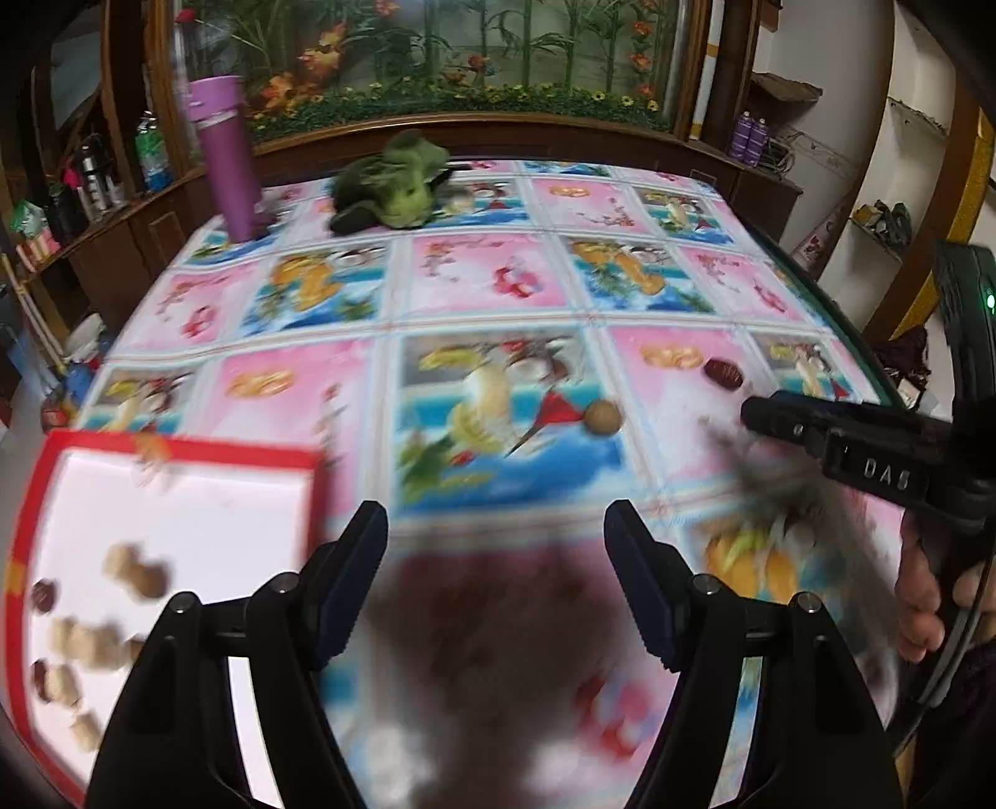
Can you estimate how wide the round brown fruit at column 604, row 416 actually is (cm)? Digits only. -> 2.1
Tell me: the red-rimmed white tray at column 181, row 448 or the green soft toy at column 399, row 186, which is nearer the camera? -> red-rimmed white tray
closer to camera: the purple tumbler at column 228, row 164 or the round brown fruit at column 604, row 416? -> round brown fruit
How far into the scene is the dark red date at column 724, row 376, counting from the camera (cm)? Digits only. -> 22.8
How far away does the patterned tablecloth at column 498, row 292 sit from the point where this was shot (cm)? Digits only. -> 28.3
